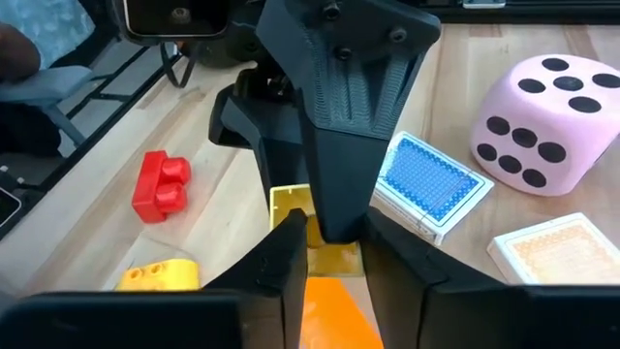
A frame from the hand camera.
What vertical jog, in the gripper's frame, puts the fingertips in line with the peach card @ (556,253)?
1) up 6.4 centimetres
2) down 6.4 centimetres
2)
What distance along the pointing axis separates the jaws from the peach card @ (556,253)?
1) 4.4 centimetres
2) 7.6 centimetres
2)
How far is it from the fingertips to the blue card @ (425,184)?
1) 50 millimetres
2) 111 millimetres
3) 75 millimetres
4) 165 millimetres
4)
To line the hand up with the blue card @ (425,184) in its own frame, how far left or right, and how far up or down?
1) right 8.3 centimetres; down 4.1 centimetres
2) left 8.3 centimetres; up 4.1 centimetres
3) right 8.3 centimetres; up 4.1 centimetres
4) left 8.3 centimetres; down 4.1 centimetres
1)
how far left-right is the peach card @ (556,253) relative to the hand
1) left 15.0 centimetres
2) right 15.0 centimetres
2)
